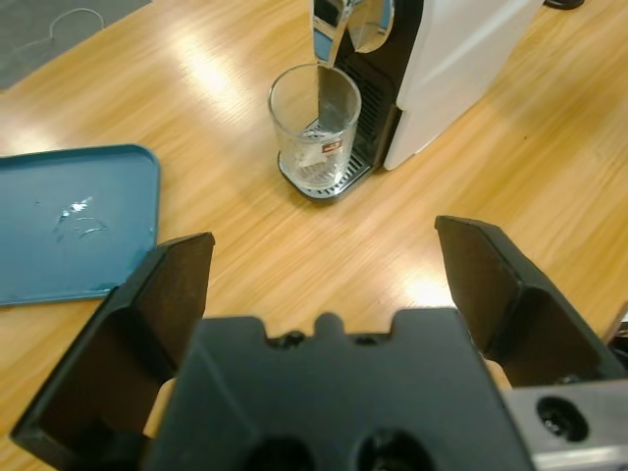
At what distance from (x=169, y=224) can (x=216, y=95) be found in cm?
17.3

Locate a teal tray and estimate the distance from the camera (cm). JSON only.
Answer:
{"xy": [70, 221], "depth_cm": 30.6}

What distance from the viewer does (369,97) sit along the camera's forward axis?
23.6 centimetres

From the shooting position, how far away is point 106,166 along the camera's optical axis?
12.76 inches

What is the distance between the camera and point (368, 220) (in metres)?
0.316

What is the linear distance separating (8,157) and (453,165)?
0.507 metres

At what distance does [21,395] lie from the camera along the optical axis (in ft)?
0.849

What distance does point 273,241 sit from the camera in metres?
0.307

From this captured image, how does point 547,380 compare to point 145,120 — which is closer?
point 547,380

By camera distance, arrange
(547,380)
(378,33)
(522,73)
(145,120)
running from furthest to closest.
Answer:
(522,73), (145,120), (378,33), (547,380)

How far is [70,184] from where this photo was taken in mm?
317

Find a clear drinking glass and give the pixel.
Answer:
(314, 126)

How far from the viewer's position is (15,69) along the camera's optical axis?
4.209 ft

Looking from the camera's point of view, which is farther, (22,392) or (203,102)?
(203,102)

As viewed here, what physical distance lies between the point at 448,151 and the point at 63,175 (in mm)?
440

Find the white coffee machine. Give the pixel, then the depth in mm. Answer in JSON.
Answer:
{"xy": [462, 58], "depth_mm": 223}

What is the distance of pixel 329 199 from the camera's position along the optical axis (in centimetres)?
30.0

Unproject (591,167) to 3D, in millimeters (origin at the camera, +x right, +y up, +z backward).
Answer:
(324, 104, -342)

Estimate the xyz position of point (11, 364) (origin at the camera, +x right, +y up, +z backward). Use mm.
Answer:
(-295, -105, -266)

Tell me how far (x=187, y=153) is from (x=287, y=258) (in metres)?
0.171
